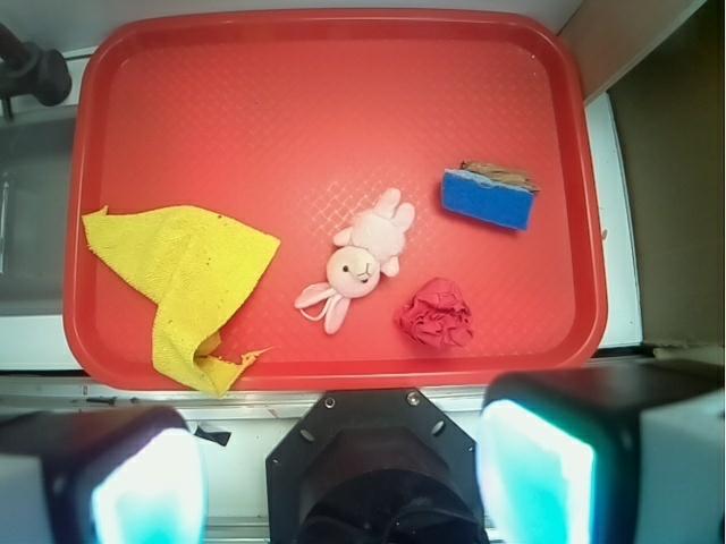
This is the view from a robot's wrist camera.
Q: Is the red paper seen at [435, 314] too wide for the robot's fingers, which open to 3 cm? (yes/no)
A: yes
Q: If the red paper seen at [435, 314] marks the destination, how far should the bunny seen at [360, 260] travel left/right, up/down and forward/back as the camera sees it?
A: right 5.1 cm; down 3.7 cm; forward 0.4 cm
